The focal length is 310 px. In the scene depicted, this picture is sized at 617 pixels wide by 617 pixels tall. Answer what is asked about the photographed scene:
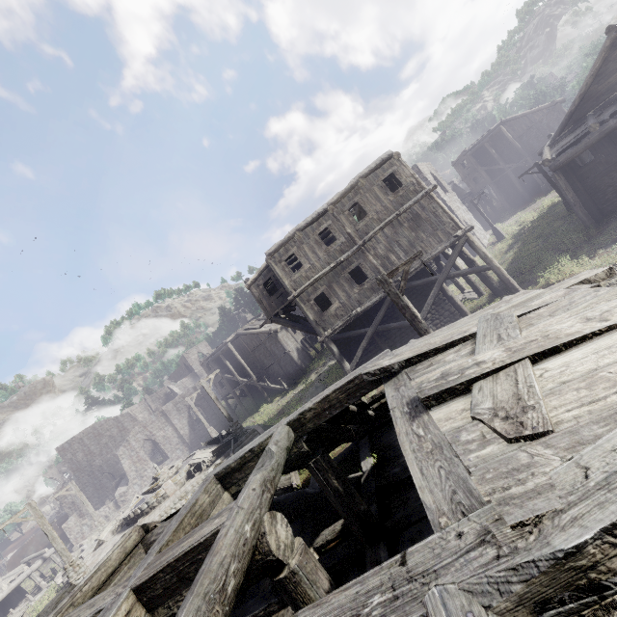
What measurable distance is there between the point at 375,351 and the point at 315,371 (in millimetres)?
14841

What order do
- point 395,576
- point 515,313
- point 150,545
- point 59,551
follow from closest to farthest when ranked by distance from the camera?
point 395,576 < point 515,313 < point 150,545 < point 59,551

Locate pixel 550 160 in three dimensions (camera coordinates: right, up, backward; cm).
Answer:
(1324, 808, -1684)

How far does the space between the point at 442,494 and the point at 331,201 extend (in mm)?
16663

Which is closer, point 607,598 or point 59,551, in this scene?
point 607,598

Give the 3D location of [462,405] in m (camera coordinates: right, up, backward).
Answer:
(1.32, -0.83, -2.65)

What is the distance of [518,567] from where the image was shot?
124 cm

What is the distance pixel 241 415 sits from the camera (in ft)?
144

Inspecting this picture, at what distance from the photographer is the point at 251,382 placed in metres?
38.2

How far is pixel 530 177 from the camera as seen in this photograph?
4119 cm

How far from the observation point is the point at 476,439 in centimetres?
209

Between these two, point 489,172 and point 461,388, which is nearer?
point 461,388

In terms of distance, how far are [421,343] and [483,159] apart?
49579 mm

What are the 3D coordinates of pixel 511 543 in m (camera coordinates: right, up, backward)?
(0.87, -1.01, -1.33)

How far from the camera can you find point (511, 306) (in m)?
4.84

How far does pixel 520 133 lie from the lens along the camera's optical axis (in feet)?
132

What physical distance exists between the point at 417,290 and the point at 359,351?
17.8ft

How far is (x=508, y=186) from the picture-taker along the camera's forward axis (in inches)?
1692

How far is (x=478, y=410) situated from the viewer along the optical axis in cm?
237

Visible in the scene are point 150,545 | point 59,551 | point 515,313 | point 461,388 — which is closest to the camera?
point 461,388

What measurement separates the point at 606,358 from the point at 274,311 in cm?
1803

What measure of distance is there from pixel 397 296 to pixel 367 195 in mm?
9683

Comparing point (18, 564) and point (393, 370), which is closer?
point (393, 370)
